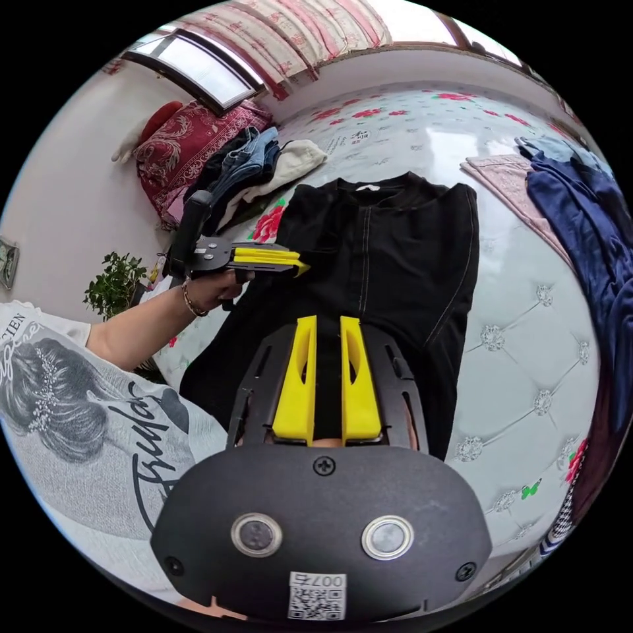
In the real scene, the surface at (450, 246) and the surface at (446, 299) are separated by 88mm, point to point.
In the real scene, the surface at (262, 291) and the surface at (243, 176) are separated by 416mm, point to point.
In the real scene, the surface at (405, 269) and the surface at (351, 411) are separated by 258mm, point to point.
